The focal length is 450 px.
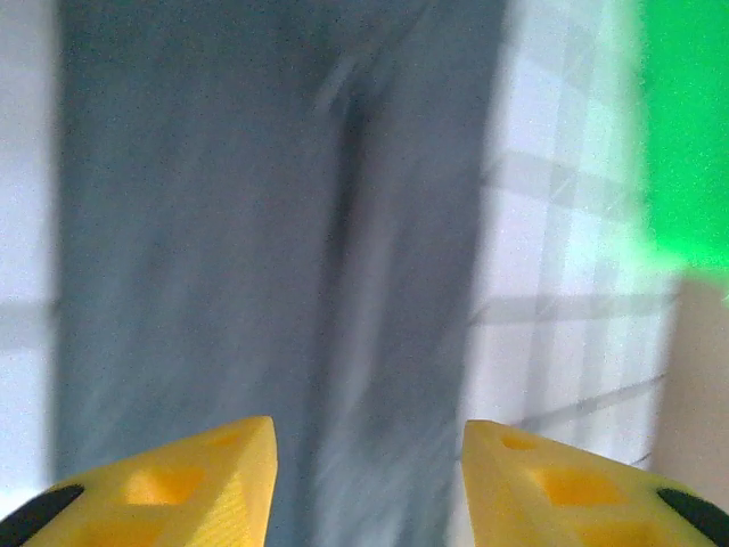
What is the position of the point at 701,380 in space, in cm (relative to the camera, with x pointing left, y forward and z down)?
(-44.9, 59.1, 13.8)

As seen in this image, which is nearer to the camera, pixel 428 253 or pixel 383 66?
pixel 383 66

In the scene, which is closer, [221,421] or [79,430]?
[79,430]

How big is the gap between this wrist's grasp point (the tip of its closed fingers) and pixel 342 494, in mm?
186

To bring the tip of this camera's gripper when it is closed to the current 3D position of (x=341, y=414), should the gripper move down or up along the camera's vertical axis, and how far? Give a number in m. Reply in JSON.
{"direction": "down", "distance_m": 0.041}

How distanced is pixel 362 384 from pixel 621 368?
35.6 cm

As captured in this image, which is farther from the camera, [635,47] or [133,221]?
[635,47]

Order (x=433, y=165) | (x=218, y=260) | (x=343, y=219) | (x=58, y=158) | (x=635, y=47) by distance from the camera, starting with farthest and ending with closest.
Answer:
1. (x=635, y=47)
2. (x=433, y=165)
3. (x=343, y=219)
4. (x=218, y=260)
5. (x=58, y=158)

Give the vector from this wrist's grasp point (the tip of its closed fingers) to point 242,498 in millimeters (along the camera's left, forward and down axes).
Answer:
(21, -22, 1)

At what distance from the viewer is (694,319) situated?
0.599 m

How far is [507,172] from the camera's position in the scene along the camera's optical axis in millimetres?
311

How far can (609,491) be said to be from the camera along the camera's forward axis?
0.066 meters

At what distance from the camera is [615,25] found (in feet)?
1.232

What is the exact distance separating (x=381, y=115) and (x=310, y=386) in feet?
0.479

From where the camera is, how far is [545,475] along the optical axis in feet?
0.231

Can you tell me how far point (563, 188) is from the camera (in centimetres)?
35.8

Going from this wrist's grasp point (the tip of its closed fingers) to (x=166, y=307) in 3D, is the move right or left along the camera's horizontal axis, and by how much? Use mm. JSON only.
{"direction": "left", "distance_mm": 81}

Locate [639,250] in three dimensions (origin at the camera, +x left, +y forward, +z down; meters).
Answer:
(-0.288, 0.465, -0.027)

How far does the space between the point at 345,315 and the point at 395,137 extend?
0.100 metres

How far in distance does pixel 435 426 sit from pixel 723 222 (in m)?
0.311

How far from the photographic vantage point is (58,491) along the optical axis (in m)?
0.063

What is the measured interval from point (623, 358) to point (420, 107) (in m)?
0.377

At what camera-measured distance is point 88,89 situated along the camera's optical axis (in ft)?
0.514

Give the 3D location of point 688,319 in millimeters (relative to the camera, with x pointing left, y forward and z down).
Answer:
(-431, 589, 57)

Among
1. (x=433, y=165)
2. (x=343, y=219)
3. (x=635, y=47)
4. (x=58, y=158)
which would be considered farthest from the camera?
(x=635, y=47)

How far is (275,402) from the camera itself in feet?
0.714

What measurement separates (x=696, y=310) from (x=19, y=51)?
0.728 m
